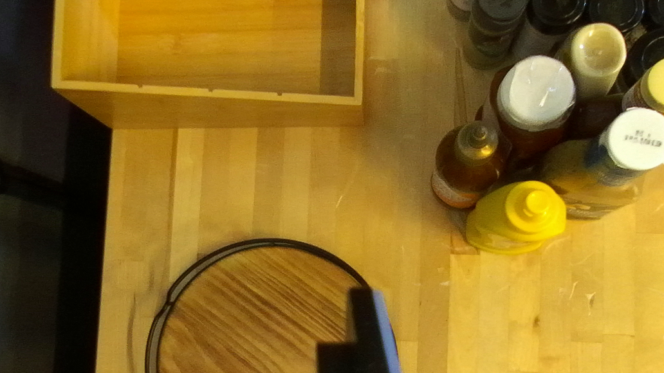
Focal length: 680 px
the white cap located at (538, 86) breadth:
5.8 centimeters
